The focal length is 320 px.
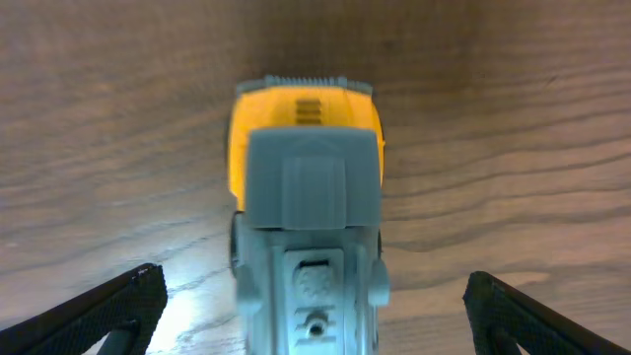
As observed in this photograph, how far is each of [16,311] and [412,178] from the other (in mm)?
207

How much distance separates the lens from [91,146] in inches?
5.85

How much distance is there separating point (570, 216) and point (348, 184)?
15.2cm

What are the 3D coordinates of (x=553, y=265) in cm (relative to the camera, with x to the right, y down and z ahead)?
(13.2, 4.9, 17.3)

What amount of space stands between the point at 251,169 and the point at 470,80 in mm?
124

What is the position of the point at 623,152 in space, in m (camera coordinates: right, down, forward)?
(0.163, -0.012, 0.167)

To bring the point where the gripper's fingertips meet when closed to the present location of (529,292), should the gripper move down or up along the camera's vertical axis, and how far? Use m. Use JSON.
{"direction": "down", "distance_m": 0.029}

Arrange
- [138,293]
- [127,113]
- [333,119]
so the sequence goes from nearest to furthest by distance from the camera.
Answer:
1. [138,293]
2. [333,119]
3. [127,113]

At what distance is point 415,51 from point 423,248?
0.324ft

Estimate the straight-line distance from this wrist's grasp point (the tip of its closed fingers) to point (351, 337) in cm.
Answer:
1.8

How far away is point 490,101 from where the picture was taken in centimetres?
15.8

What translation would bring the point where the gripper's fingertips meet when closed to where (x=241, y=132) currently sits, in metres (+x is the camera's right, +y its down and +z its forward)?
(-0.024, -0.050, 0.016)

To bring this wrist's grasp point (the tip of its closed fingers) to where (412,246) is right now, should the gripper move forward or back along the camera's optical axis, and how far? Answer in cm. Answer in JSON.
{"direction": "forward", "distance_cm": 7.1}

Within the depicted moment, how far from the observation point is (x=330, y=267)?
0.091 metres

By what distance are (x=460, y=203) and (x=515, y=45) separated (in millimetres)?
82

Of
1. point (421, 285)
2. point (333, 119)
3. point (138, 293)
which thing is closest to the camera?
point (138, 293)

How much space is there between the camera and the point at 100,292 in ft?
0.253

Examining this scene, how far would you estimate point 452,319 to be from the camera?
6.82 inches

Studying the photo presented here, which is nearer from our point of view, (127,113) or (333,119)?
(333,119)

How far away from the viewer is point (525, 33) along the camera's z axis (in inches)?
6.10

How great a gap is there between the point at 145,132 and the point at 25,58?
60 millimetres

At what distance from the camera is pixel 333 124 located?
0.108 meters

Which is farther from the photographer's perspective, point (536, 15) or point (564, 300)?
point (564, 300)

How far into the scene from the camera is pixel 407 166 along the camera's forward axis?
16.0cm

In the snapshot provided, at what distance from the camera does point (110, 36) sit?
143 mm

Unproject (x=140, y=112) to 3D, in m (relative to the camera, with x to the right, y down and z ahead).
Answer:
(-0.080, -0.029, 0.148)

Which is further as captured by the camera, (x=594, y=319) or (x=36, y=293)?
(x=594, y=319)
